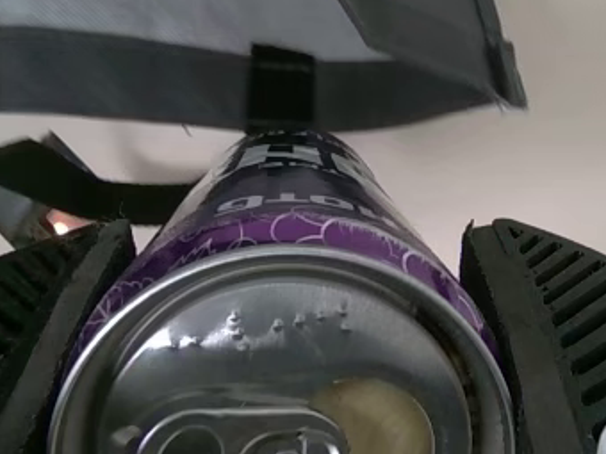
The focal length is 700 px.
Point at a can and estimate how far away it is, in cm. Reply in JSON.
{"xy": [284, 445], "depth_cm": 7.9}
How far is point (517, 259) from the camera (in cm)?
10.5
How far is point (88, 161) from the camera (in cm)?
39.4
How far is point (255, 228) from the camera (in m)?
0.09
